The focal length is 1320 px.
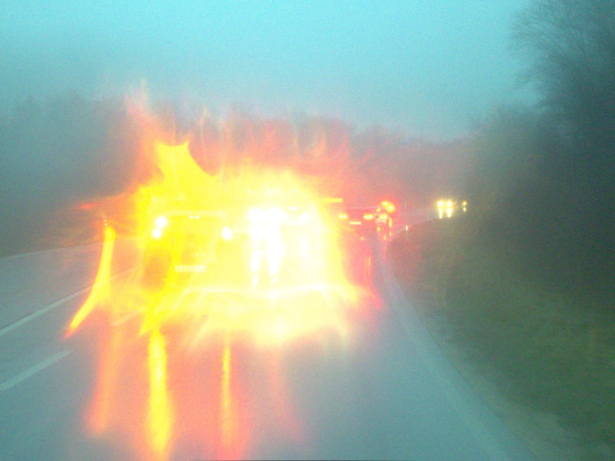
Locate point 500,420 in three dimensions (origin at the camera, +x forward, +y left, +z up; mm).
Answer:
(10234, -1496, -1464)

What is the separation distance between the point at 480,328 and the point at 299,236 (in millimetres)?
55600

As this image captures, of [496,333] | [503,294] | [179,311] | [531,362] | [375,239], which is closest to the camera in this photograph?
[531,362]

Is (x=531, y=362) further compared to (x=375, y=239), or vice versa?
(x=375, y=239)

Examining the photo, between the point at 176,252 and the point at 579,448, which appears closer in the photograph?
the point at 579,448

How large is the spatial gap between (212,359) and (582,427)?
11.7 meters

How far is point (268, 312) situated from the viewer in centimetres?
2107

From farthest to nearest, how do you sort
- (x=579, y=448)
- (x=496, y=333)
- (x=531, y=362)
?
(x=496, y=333) → (x=531, y=362) → (x=579, y=448)

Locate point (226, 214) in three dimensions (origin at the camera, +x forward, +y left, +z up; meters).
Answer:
(21.06, 1.30, 0.25)

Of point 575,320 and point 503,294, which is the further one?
point 503,294

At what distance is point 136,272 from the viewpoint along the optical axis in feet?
68.5

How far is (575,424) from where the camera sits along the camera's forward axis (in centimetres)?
1012

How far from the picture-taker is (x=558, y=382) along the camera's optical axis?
11.9m

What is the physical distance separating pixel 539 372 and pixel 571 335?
11.2ft

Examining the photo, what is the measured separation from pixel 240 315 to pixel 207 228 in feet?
4.86

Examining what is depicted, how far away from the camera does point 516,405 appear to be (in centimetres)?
1091

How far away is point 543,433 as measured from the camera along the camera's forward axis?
9494 mm

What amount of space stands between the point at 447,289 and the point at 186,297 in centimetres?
612

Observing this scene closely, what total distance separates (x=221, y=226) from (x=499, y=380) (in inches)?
366

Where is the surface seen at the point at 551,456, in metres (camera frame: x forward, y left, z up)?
(8.59, -1.58, -1.46)

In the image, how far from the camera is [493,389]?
11756 mm

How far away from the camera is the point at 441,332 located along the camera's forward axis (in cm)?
1709

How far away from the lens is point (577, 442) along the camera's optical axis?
9.18 m
